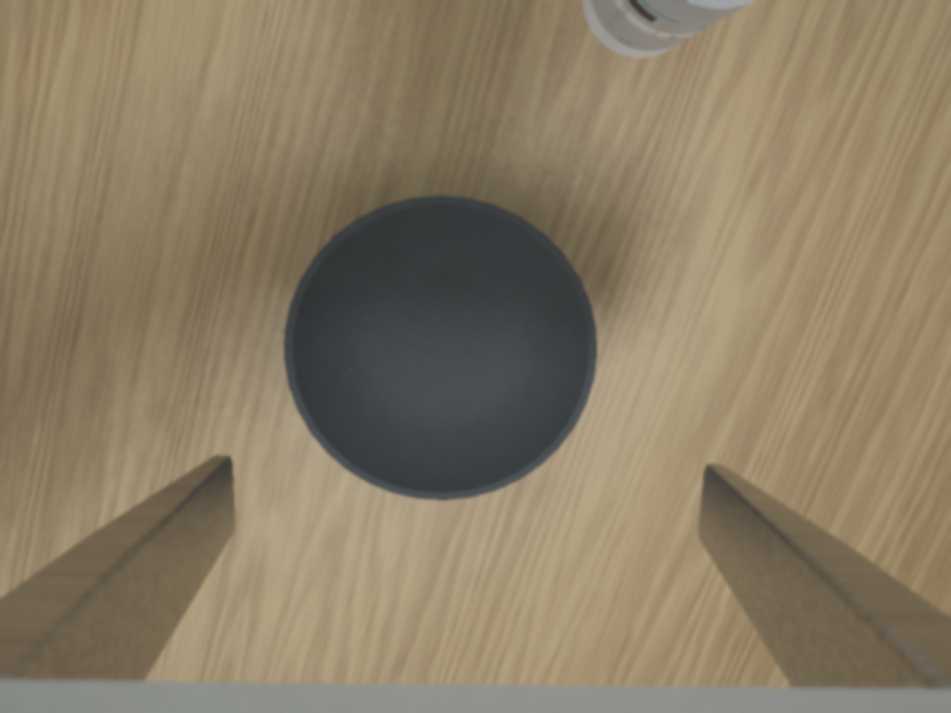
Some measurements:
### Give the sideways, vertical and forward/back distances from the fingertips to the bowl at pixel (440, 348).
left: 9 mm / up: 1 mm / forward: 138 mm

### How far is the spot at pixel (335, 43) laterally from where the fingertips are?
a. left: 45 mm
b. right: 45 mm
a

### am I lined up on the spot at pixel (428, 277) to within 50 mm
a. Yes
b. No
a

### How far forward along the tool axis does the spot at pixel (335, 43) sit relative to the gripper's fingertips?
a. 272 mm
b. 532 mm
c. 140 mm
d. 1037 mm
c

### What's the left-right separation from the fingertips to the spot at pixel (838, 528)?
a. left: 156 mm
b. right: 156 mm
b

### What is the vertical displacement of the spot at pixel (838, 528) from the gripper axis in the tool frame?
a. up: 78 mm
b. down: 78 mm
b

